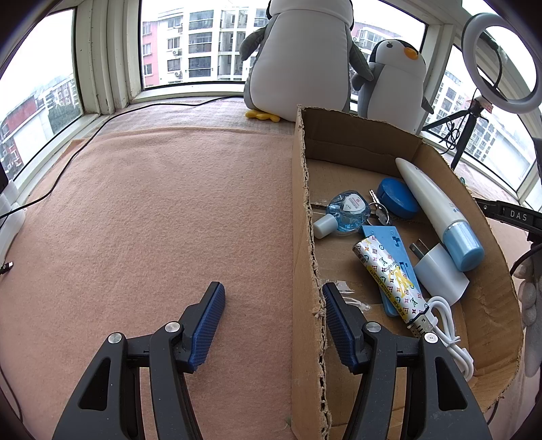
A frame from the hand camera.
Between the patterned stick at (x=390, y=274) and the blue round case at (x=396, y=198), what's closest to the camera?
the patterned stick
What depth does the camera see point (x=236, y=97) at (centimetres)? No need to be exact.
37 cm
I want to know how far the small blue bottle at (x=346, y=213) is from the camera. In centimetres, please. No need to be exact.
15 cm
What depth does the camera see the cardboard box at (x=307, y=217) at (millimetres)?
88 mm
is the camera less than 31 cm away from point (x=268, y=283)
yep
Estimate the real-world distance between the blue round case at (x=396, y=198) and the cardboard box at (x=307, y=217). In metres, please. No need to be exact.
0.13 m
